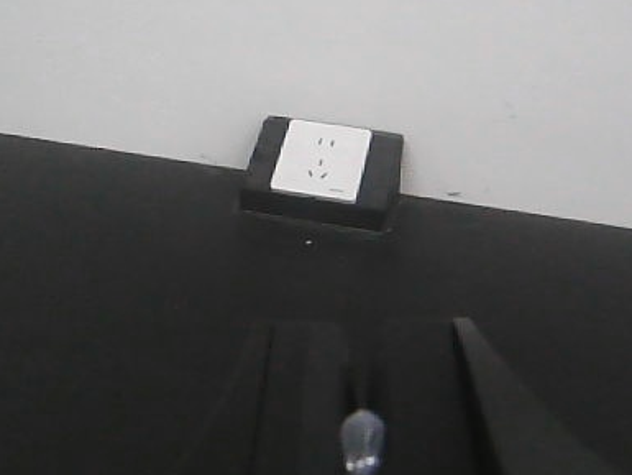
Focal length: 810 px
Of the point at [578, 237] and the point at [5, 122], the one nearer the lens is the point at [578, 237].
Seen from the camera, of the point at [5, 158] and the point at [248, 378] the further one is the point at [5, 158].
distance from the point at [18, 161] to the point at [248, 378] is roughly 84.0 cm
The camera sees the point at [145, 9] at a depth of 82.4 cm.
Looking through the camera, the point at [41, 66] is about 88.0 cm away.
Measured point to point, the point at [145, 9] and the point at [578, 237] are 49.5 cm apart.
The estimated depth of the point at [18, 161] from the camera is 87.8 cm.
